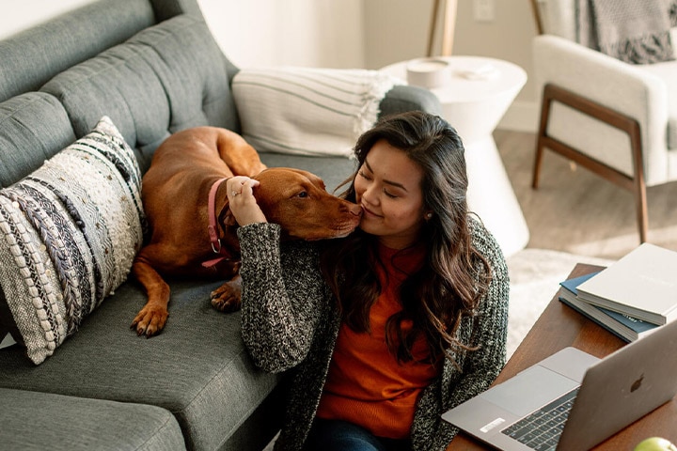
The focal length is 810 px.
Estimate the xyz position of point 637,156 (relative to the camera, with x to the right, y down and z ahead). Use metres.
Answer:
(1.04, -0.24, 2.82)

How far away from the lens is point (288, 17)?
147 inches

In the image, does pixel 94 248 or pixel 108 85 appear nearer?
pixel 94 248

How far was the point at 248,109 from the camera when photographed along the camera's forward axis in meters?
2.68

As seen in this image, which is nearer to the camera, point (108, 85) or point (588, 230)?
point (108, 85)

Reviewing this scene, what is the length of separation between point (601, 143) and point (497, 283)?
1674 millimetres

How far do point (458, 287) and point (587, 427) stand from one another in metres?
0.43

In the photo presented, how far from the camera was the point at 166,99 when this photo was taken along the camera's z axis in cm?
236

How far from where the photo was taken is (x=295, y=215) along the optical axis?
5.42 feet

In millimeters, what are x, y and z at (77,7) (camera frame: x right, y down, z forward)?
(-811, -679, 2518)

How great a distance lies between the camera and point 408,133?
149 centimetres

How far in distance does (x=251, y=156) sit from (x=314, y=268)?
83cm

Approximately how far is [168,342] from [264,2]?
2240 mm

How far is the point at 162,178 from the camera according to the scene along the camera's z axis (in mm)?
2055

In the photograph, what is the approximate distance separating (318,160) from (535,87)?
196cm

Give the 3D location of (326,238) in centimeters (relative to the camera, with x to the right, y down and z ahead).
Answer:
(-2, 3, 160)

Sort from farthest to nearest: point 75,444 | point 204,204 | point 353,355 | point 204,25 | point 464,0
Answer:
point 464,0, point 204,25, point 204,204, point 353,355, point 75,444

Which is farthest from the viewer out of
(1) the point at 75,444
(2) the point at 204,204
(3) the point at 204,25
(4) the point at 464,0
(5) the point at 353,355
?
(4) the point at 464,0

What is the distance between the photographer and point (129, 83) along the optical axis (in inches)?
87.7

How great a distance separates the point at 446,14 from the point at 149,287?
211 centimetres

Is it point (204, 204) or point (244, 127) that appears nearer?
point (204, 204)

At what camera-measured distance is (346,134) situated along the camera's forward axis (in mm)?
2559

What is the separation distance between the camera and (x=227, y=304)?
5.76ft
